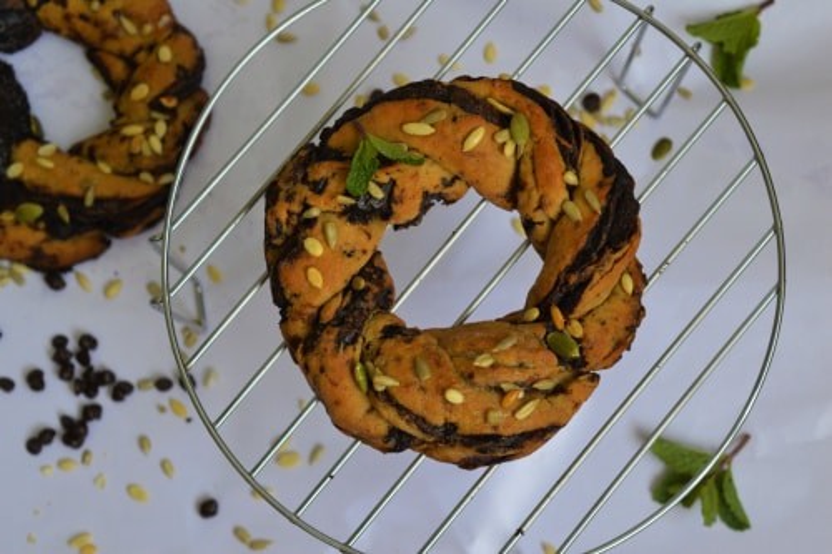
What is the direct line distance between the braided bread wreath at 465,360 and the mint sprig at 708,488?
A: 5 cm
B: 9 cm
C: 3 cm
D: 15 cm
D
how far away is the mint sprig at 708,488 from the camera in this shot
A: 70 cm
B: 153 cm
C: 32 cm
A
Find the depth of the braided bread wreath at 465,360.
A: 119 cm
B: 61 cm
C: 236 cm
B
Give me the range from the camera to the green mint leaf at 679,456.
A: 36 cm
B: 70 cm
B
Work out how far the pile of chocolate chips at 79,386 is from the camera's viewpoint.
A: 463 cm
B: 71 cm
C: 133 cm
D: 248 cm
B
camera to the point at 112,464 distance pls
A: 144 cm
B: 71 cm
B
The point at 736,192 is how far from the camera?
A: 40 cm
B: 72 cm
B
